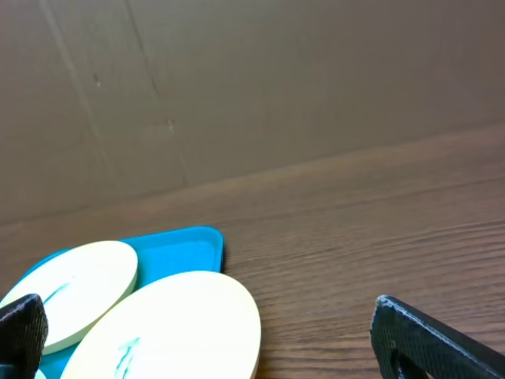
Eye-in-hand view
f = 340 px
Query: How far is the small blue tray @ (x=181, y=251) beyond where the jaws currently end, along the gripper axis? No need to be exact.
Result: 31 cm
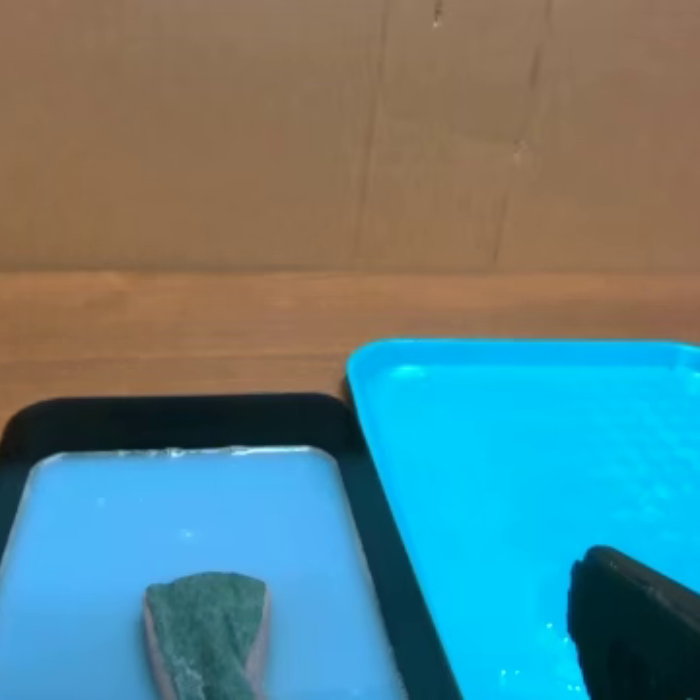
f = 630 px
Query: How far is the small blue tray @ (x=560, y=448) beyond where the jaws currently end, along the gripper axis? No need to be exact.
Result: 26 cm
